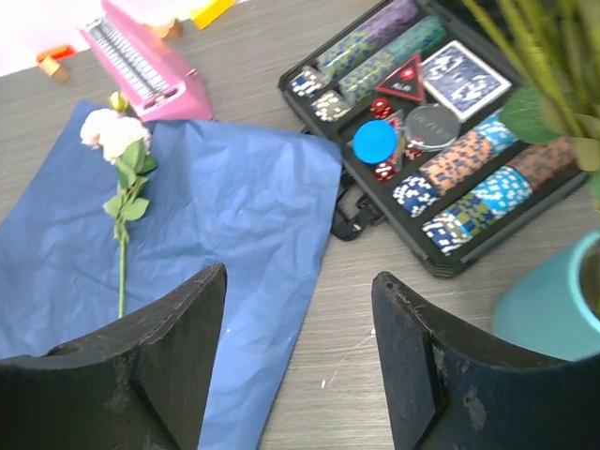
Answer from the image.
If you faced the camera, which of your ears, right or left, would be nearer to the teal vase at (547, 321)?
Answer: left
To push the teal vase at (547, 321) off the nearer of the photo's left and right edges, which side of it do I poke, left or right?
Answer: left
